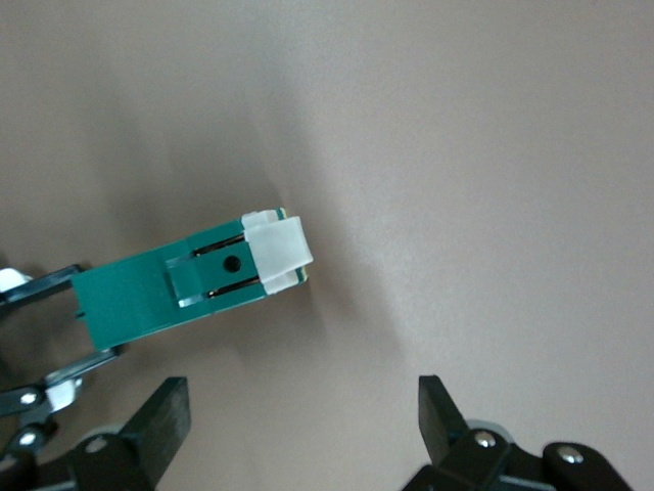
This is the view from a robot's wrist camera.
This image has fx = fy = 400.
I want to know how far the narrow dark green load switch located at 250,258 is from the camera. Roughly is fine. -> roughly 0.19 m
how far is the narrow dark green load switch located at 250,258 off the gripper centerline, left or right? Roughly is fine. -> left: 0.03 m
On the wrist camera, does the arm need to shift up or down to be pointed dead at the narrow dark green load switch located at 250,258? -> up
